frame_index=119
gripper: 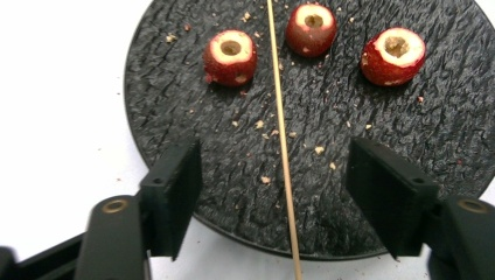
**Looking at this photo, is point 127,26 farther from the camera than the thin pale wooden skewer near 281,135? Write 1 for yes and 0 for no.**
1

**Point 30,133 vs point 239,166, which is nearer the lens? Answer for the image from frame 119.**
point 239,166

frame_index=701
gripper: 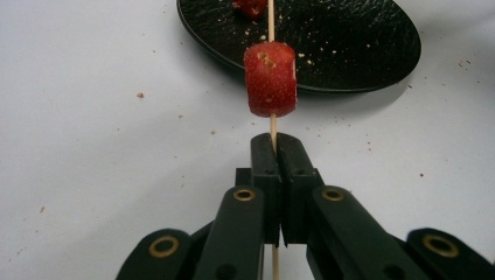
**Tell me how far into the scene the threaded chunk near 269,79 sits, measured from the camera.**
approx. 8.2 cm

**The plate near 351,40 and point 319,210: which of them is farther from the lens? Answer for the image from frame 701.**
the plate near 351,40

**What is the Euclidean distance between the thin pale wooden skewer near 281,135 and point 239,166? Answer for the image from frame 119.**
approx. 2.8 cm

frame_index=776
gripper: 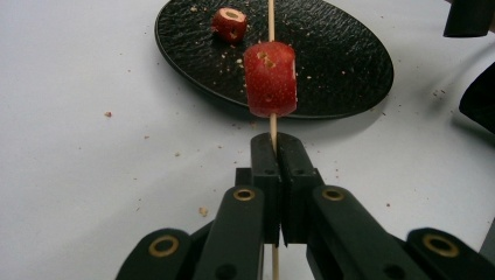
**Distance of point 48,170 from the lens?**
approx. 13.8 cm

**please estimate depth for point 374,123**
approx. 20.5 cm

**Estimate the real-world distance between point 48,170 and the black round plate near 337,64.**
approx. 23.0 cm

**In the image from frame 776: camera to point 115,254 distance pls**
approx. 11.8 cm

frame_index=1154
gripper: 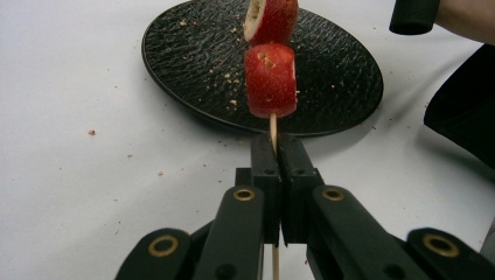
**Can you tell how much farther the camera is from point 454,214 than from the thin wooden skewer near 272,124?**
approx. 6.9 cm

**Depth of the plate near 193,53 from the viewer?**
approx. 22.1 cm

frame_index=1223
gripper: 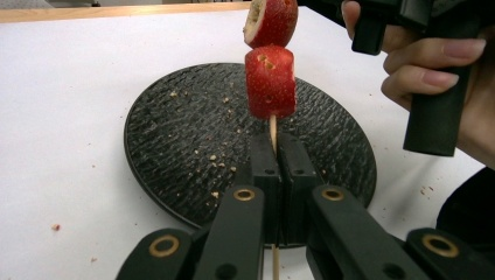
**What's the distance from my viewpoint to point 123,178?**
approx. 18.3 cm

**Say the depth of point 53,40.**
approx. 29.1 cm

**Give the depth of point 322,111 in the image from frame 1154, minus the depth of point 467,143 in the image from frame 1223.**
5.0 cm

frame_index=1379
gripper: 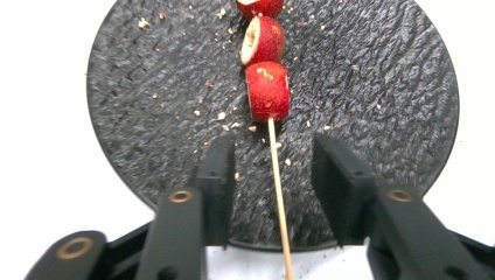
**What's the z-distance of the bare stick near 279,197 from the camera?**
approx. 11.4 cm

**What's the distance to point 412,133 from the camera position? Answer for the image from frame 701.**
approx. 18.0 cm

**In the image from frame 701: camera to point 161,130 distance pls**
approx. 15.6 cm

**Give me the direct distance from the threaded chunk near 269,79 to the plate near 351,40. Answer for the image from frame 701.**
approx. 17.7 cm

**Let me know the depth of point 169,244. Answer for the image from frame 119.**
approx. 6.9 cm

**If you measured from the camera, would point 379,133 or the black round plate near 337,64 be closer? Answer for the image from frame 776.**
point 379,133

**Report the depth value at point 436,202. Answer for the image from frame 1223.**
approx. 22.6 cm

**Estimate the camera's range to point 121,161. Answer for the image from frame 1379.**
approx. 11.9 cm

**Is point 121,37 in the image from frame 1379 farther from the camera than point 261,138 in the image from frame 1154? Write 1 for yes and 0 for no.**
1

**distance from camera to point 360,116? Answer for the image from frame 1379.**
approx. 14.7 cm

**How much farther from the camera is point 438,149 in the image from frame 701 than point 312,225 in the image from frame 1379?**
6.1 cm

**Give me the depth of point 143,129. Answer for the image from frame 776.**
approx. 16.5 cm

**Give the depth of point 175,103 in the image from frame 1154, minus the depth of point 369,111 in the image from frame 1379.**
4.7 cm

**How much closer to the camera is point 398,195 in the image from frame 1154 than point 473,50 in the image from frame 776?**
14.9 cm

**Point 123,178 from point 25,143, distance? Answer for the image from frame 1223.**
approx. 8.1 cm

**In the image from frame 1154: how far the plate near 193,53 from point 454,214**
approx. 23.0 cm

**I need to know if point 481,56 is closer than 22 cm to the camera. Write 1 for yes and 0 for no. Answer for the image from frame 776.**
0

